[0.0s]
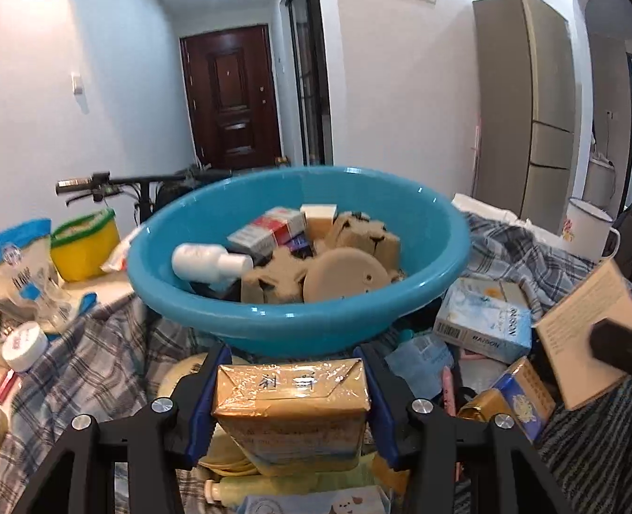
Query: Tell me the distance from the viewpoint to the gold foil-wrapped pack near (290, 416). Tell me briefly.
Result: Roughly 81 mm.
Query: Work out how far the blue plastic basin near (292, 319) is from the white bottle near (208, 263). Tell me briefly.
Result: Best guess: 155 mm.
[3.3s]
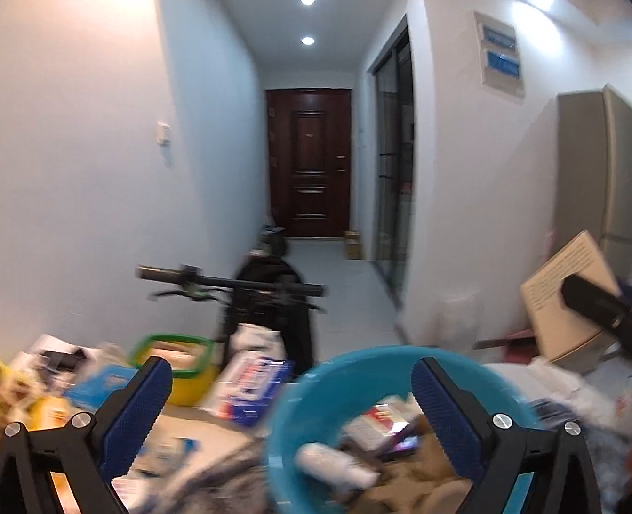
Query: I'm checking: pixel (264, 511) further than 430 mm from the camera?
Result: Nope.
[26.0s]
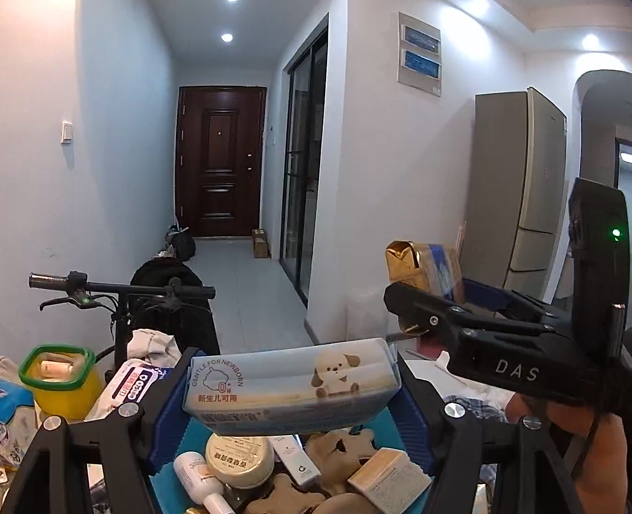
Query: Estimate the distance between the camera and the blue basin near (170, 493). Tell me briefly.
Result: About 190 mm from the camera.
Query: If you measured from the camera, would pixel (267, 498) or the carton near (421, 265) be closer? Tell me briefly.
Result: The carton near (421, 265).
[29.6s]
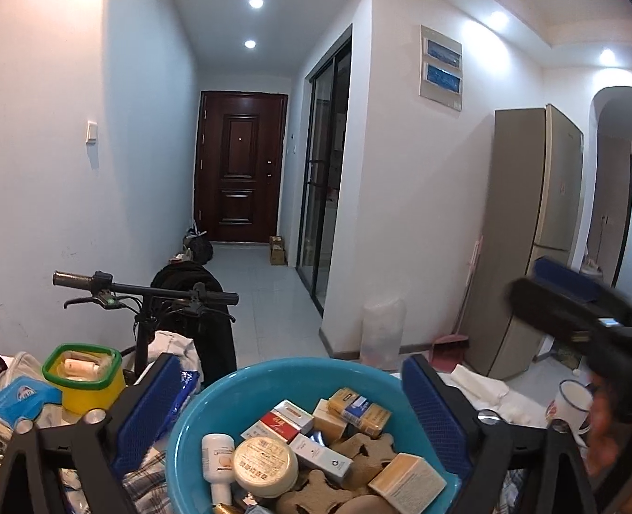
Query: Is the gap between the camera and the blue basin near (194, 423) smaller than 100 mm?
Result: Nope.
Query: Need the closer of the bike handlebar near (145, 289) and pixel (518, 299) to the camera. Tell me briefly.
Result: Pixel (518, 299).
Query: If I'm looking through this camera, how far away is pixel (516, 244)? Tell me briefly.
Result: Around 1426 mm.
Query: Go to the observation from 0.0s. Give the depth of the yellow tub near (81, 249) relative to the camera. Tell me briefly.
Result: Roughly 348 mm from the viewpoint.
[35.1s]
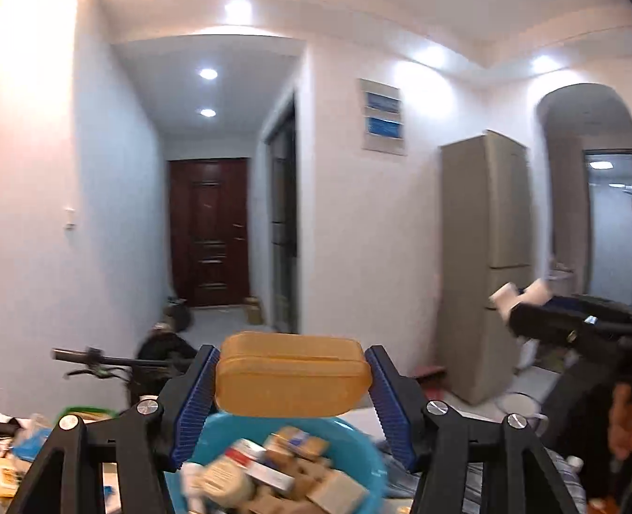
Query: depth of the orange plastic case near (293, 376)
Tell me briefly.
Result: Around 94 mm.
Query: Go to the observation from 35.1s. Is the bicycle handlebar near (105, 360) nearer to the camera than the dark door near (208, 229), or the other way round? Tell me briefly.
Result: The bicycle handlebar.
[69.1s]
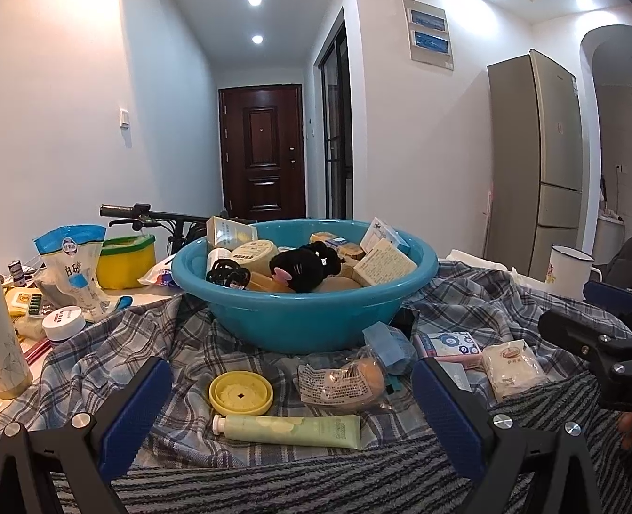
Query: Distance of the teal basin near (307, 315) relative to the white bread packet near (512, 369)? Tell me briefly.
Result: Somewhere around 224 mm.
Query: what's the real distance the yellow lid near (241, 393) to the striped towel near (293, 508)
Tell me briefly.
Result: About 149 mm, straight-line.
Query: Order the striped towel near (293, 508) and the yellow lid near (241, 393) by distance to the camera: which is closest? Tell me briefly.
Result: the striped towel
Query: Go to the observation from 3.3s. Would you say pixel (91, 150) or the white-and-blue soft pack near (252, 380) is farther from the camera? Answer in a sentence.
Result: Pixel (91, 150) is further away.
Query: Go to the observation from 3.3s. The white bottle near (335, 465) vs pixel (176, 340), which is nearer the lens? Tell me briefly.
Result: Looks like the white bottle near (335, 465).
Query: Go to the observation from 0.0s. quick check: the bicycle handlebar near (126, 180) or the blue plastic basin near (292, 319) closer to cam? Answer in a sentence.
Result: Pretty sure it's the blue plastic basin.
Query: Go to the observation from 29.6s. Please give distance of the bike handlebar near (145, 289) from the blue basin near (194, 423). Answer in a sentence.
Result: My estimate is 436 mm.
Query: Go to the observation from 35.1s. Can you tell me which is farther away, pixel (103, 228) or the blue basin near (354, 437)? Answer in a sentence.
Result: That's pixel (103, 228).
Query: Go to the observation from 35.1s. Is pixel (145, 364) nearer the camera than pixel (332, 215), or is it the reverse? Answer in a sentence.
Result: Pretty sure it's pixel (145, 364).
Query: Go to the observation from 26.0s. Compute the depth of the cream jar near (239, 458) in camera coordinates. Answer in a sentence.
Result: I'd estimate 231 mm.
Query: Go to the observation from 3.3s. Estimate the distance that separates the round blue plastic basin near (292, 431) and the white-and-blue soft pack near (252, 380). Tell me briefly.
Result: Straight line: 164 mm.
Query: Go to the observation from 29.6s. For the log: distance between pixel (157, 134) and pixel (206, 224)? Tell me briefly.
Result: ~2132 mm
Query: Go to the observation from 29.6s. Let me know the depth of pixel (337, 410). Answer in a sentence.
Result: Its depth is about 361 mm.
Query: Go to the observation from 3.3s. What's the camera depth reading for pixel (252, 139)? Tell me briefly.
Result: About 2859 mm from the camera.
